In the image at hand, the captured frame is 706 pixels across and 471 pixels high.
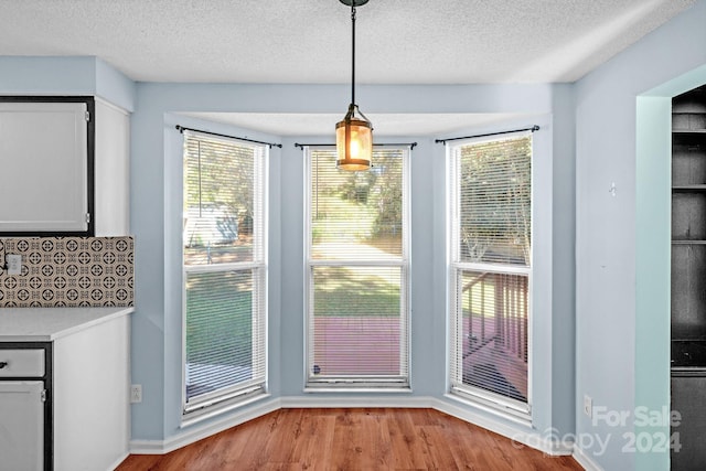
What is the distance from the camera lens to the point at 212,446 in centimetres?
304

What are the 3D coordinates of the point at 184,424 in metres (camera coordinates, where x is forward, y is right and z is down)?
(3.08, -1.16, 1.30)

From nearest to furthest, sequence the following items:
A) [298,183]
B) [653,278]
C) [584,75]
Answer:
[653,278], [584,75], [298,183]

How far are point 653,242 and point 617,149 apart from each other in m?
0.55

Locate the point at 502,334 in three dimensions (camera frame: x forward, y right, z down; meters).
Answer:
(3.33, 1.11, 0.74)

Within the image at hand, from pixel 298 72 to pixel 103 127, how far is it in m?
1.23

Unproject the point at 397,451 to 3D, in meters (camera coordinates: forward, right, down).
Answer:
(2.94, 0.29, 1.42)

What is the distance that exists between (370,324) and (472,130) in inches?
68.6

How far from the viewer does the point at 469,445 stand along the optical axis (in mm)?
3041

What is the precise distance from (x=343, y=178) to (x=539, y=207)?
1515mm

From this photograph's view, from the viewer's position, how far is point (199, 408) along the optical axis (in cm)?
321

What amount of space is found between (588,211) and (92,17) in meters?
2.96

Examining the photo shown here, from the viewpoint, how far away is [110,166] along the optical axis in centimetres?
277

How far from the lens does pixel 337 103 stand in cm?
305

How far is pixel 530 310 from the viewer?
3.13 metres

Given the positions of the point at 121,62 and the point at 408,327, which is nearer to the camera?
the point at 121,62

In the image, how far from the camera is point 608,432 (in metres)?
2.60

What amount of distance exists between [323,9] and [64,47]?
1.54 meters

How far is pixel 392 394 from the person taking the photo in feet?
12.0

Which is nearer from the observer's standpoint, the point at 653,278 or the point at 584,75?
the point at 653,278

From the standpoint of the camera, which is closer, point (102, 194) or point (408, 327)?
point (102, 194)

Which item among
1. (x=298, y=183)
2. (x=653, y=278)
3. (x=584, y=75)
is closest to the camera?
(x=653, y=278)

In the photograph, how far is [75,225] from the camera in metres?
2.59
